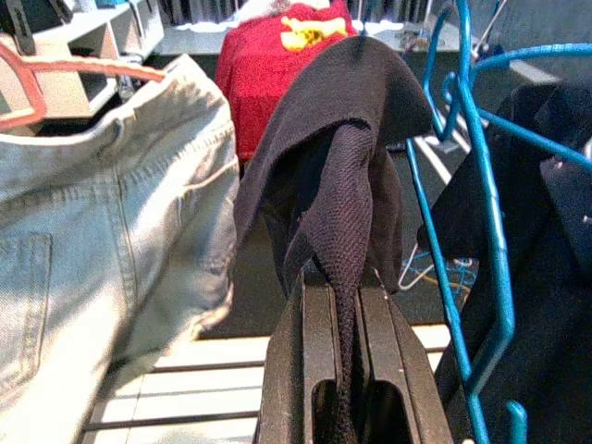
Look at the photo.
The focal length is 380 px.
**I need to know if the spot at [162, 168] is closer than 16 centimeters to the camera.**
Nope.

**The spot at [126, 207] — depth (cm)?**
31.2 centimeters.

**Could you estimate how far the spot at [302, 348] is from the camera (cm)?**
7.2 centimeters.

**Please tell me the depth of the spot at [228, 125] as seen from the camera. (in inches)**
15.0 inches.

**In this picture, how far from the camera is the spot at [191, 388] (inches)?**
33.5 inches.

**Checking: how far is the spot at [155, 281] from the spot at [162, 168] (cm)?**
10.7 centimeters.

